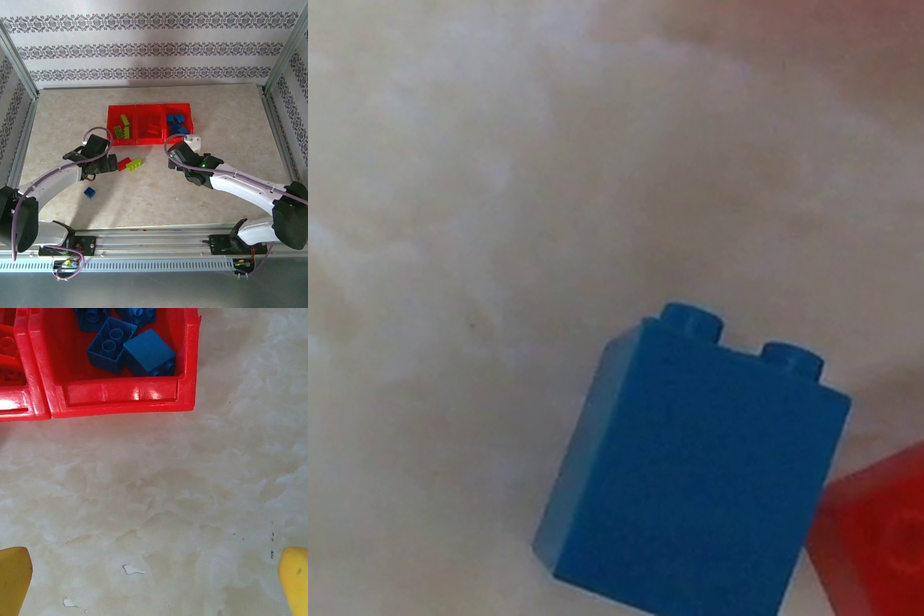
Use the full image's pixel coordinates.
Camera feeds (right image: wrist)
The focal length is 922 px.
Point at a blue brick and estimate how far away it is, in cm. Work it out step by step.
Pixel: (696, 479)
Edges: (644, 609), (738, 351)
Apparent size = sqrt((738 - 644)^2 + (609 - 351)^2) = 275 px
Physical size ≈ 3.8 cm
Depth = focal length * physical size / apparent size = 922 * 3.8 / 275 = 12.7 cm
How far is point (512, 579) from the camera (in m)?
0.157
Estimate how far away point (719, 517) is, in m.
0.128
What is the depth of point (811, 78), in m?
0.163
